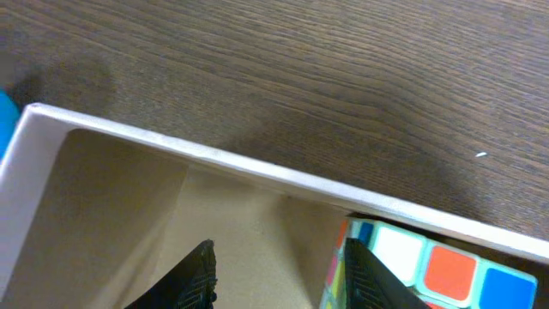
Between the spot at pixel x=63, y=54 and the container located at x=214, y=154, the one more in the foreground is the container located at x=214, y=154.
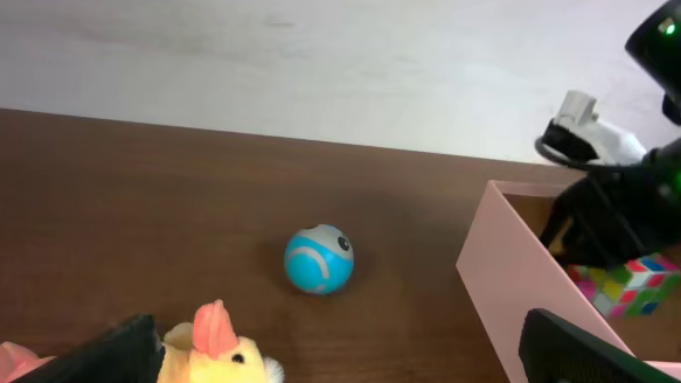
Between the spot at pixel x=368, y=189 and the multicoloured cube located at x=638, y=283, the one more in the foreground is the multicoloured cube located at x=638, y=283.
